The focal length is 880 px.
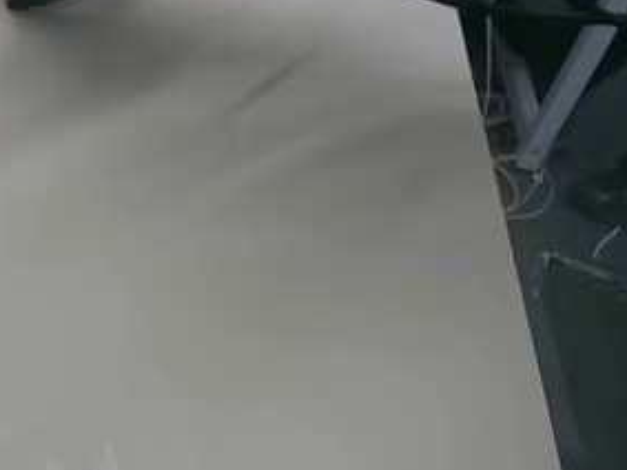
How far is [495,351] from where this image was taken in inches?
11.85

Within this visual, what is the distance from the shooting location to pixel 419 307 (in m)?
0.309

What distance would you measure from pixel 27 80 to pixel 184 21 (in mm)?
89

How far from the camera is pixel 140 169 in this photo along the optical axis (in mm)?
327

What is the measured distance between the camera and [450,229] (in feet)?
1.130

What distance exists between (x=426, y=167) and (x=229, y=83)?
92 millimetres

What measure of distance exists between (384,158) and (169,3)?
0.136 m

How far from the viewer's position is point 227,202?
1.066 ft

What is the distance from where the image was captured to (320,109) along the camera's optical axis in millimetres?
381

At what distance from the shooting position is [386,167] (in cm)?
36.3

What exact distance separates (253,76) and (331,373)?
16.3 cm

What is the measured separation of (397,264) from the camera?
0.322 metres

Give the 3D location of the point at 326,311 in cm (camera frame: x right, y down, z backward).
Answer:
(0.4, 2.5, -29.6)

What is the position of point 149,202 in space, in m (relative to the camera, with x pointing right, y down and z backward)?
(-0.060, -0.012, -0.315)

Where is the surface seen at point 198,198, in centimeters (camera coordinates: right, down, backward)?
(-4.3, -1.4, -32.3)

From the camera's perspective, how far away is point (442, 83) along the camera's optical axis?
41.9cm
